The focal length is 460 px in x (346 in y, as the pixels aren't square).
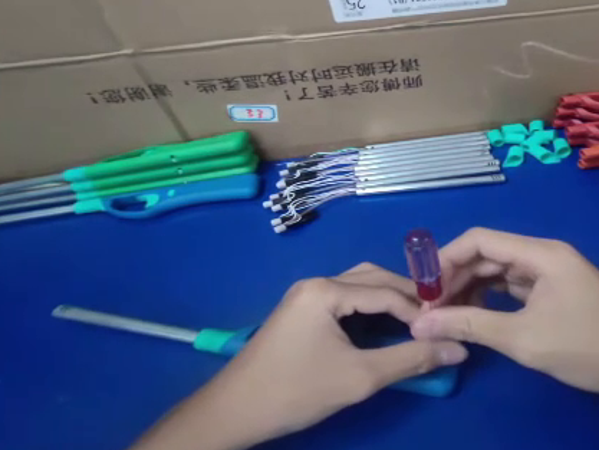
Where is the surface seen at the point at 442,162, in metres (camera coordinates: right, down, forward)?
(0.131, -0.070, 0.421)

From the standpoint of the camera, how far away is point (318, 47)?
0.365 m

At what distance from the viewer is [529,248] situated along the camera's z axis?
21.3 cm

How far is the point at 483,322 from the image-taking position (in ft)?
0.761

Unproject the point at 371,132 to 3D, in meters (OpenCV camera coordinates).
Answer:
(0.068, -0.118, 0.461)

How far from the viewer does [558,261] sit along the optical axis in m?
0.206

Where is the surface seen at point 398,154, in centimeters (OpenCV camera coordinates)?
(9.3, -8.5, 44.6)

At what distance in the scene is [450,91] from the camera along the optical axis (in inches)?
15.68

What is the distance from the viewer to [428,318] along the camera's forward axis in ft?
0.807

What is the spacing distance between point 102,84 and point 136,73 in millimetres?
34

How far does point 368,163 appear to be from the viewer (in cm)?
44.4

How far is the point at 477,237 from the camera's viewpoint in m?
0.229

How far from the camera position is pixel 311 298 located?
26.3 cm

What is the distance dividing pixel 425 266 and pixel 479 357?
10.9 centimetres

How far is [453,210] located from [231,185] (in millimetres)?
207

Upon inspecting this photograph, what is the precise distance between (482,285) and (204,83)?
316 millimetres
